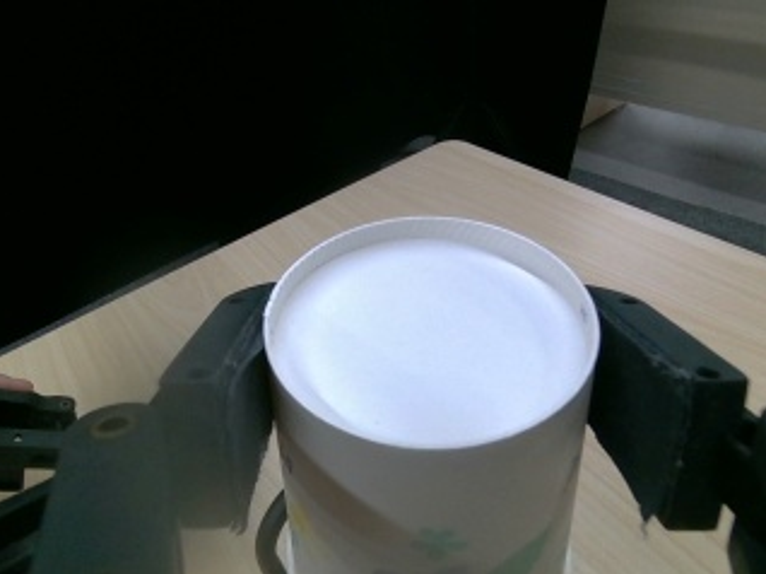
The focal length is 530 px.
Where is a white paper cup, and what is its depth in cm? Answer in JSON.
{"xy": [432, 331], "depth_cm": 8.7}
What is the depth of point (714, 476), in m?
0.07
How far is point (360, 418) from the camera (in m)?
0.08
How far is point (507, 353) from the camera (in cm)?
8.3
